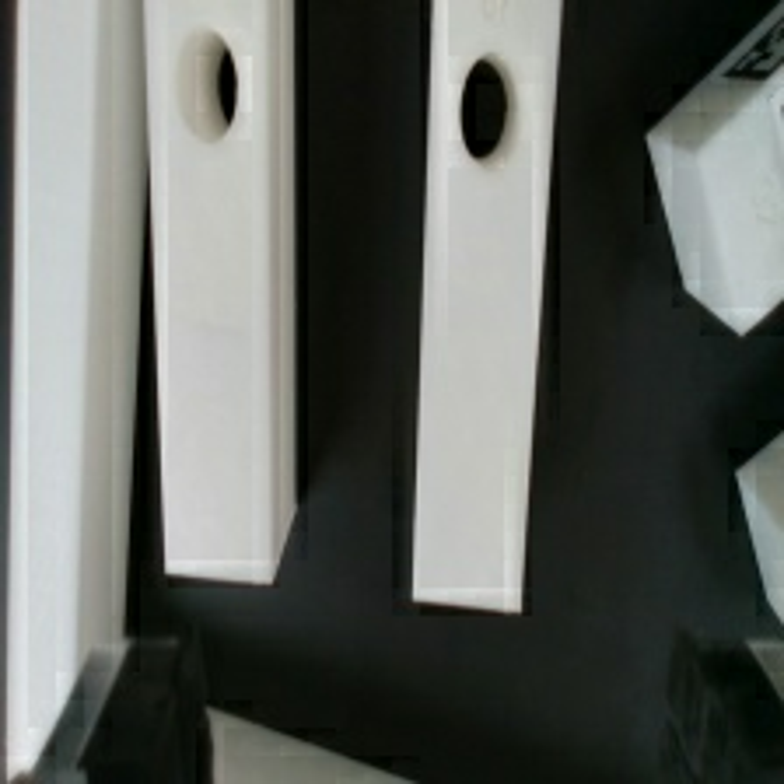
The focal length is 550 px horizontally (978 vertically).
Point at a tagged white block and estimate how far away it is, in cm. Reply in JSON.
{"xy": [488, 176], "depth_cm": 13.7}
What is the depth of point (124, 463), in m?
0.178
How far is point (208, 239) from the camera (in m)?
0.142
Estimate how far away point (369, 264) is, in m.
0.171
